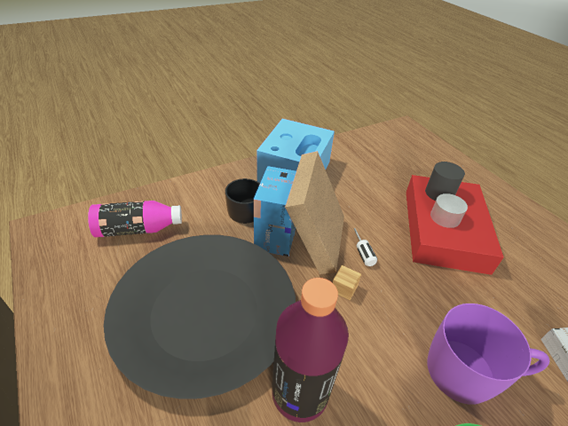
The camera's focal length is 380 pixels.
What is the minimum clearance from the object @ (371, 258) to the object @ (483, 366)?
14.0 centimetres

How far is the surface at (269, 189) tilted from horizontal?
0°

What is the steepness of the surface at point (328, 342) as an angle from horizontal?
62°

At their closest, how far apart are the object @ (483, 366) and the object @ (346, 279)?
11.8 centimetres

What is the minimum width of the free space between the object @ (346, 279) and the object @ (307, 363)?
11.7 centimetres

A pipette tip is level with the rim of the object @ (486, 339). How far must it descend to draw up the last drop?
8.0 centimetres

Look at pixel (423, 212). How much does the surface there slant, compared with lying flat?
0°

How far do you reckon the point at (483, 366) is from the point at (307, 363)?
29.1 centimetres

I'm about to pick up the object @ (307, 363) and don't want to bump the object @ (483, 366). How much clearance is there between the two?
12.6 centimetres

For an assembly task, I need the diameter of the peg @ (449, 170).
5.0 centimetres

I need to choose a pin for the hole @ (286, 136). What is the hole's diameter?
2.4 centimetres

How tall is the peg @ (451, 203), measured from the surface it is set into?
3.2 centimetres

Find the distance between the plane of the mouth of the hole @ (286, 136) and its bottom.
0.5 centimetres

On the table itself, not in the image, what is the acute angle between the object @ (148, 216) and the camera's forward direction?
78°

